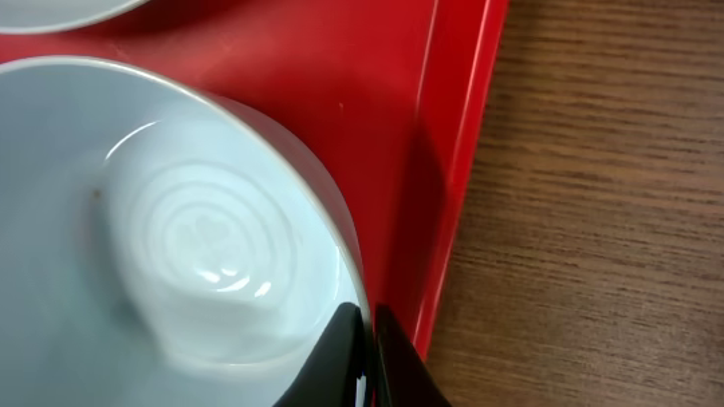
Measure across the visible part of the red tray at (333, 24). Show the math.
Actual span ≈ 14.3 cm
Edges: (27, 36), (475, 141)
Span in the image = sqrt((475 - 27)^2 + (141 - 36)^2) = 460 px
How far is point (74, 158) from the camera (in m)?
0.124
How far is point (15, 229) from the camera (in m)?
0.119
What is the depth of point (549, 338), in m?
0.135
